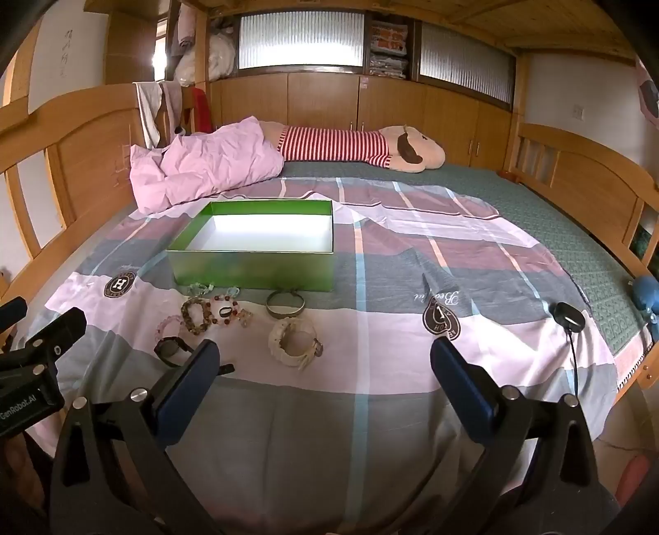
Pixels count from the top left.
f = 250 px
camera depth of the spot at x=484, y=301: 37.7cm
the spot at x=155, y=243 depth estimate: 49.9cm
the spot at x=318, y=205 observed depth: 51.9cm
the spot at x=359, y=145 range from camera: 107.9cm
farther from viewpoint the spot at x=206, y=68 vs the spot at x=436, y=468: the spot at x=206, y=68
distance the spot at x=522, y=147 to the spot at x=206, y=68: 194.5cm
